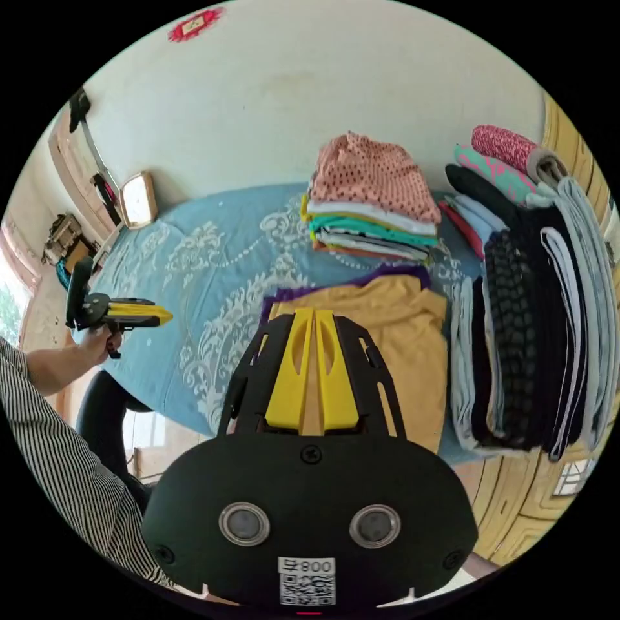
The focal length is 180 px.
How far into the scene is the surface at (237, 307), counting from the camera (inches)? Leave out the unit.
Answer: 20.0
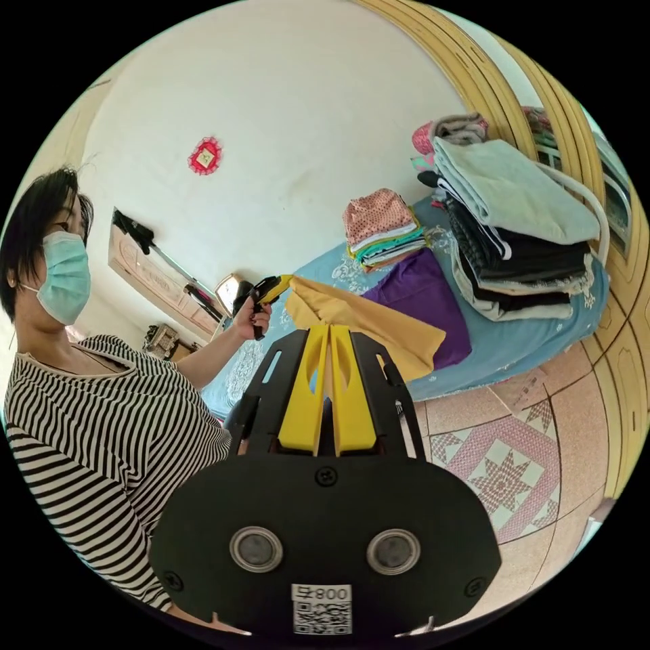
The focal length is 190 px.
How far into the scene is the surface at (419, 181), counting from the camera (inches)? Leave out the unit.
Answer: 39.7
